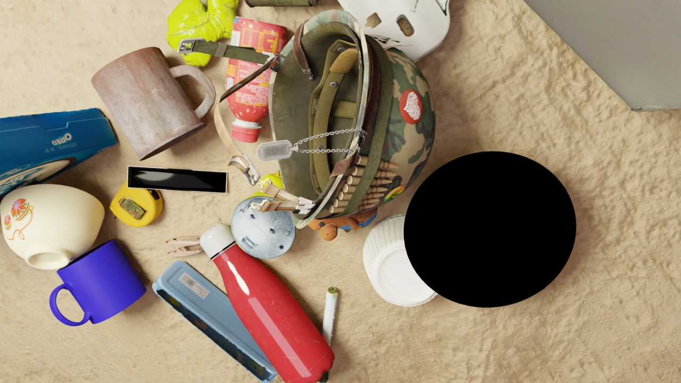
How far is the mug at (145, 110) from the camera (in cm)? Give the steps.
Endpoints: (130, 52), (185, 139)
Real size ≈ 12.0 cm
Apparent size = √((185 - 130)² + (139 - 52)²) = 103 px
Focal length ≈ 490 px
Depth = focal length × real size / apparent size = 490 × 12.0 / 103 = 57.1 cm
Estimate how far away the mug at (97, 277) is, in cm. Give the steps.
Endpoints: (52, 313), (131, 265)
Real size ≈ 12.2 cm
Apparent size = √((131 - 52)² + (313 - 265)²) = 92 px
Depth = focal length × real size / apparent size = 490 × 12.2 / 92 = 65.0 cm
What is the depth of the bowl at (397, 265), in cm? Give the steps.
Endpoints: (381, 220), (417, 306)
Real size ≈ 11.5 cm
Apparent size = √((417 - 381)² + (306 - 220)²) = 93 px
Depth = focal length × real size / apparent size = 490 × 11.5 / 93 = 60.6 cm
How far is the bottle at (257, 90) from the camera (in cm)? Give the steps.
Endpoints: (263, 21), (237, 140)
Real size ≈ 14.1 cm
Apparent size = √((263 - 237)² + (140 - 21)²) = 122 px
Depth = focal length × real size / apparent size = 490 × 14.1 / 122 = 56.6 cm
